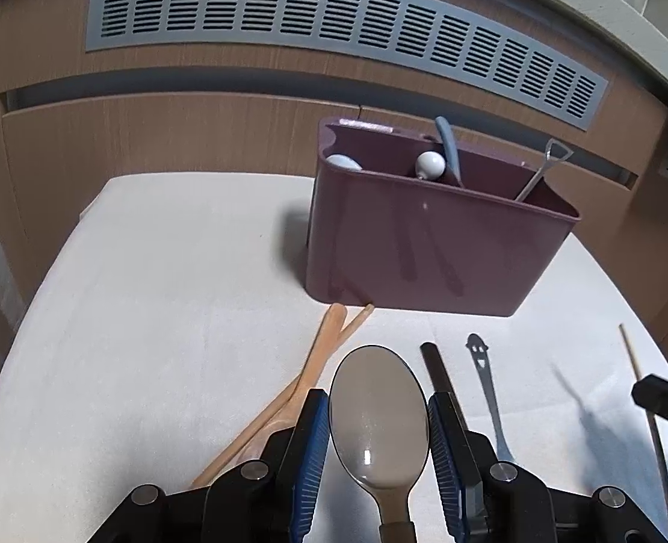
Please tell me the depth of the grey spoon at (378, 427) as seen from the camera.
about 11.2 cm
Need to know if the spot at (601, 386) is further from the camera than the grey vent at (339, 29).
no
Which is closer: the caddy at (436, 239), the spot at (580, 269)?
the caddy at (436, 239)
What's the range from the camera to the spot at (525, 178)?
about 27.7 cm
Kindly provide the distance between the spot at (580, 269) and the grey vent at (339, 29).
about 37.4 cm
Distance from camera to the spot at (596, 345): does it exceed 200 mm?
yes
